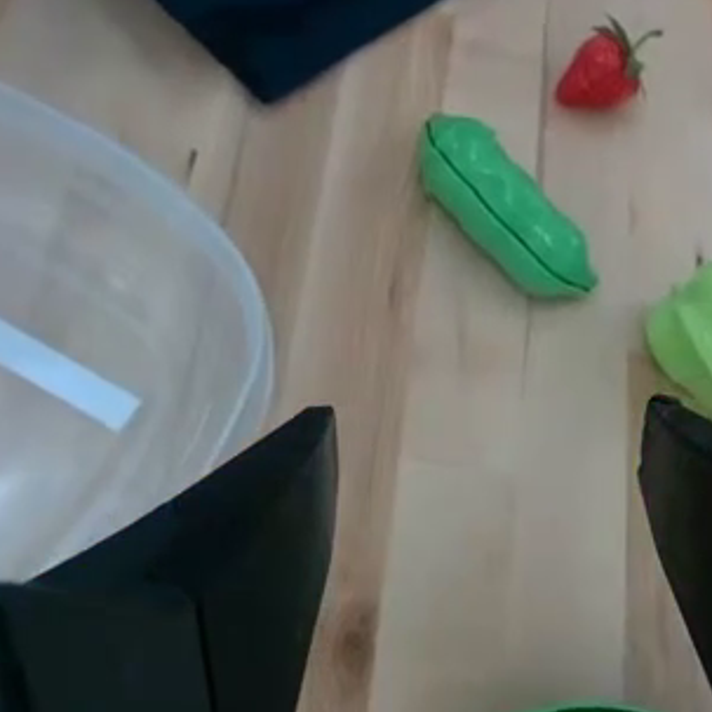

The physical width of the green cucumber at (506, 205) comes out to 0.03 m.
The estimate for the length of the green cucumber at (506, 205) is 0.09 m.
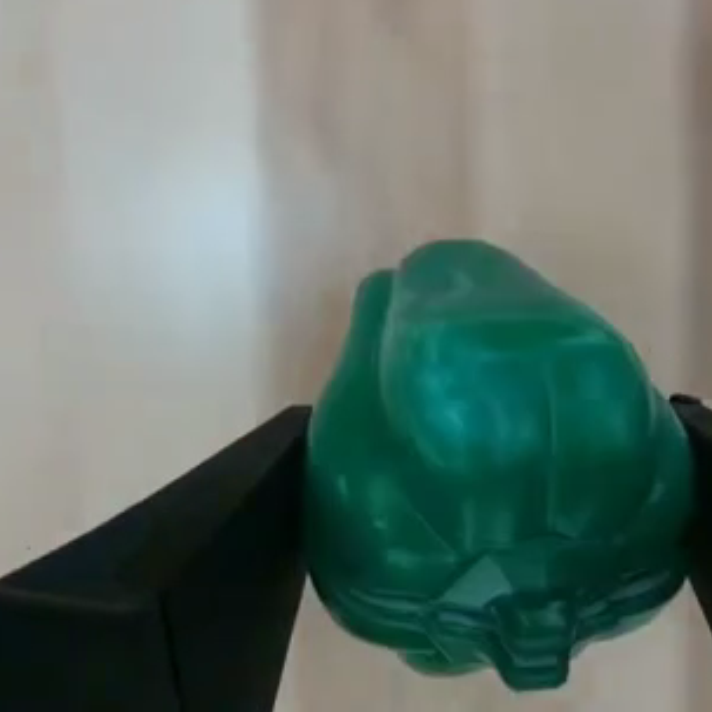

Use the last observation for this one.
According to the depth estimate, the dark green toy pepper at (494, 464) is 0.08 m from the camera.
